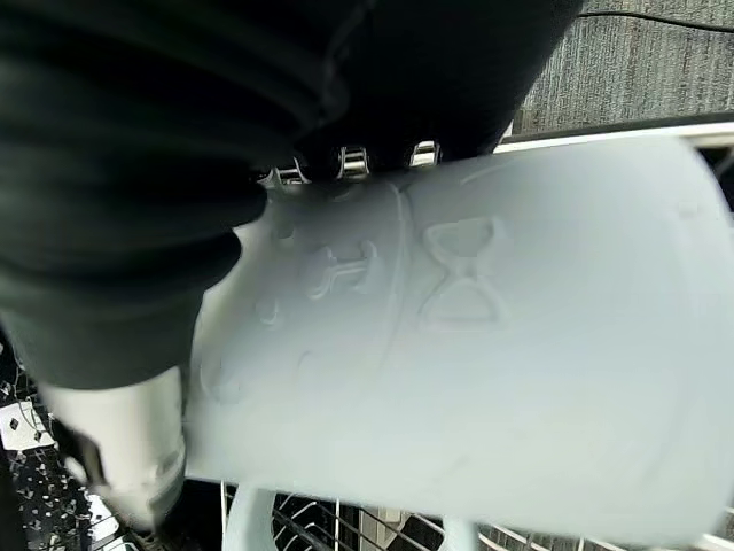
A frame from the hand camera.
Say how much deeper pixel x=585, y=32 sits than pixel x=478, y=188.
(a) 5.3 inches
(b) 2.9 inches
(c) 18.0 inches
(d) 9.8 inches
(c) 18.0 inches
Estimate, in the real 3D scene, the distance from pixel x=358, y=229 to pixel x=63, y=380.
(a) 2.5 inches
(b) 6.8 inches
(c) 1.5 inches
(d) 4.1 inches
(a) 2.5 inches
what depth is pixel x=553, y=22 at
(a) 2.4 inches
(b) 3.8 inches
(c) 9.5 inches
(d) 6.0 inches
(a) 2.4 inches
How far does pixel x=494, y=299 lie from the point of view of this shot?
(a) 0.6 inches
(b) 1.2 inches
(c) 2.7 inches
(c) 2.7 inches
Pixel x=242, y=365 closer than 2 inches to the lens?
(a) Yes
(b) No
(b) No
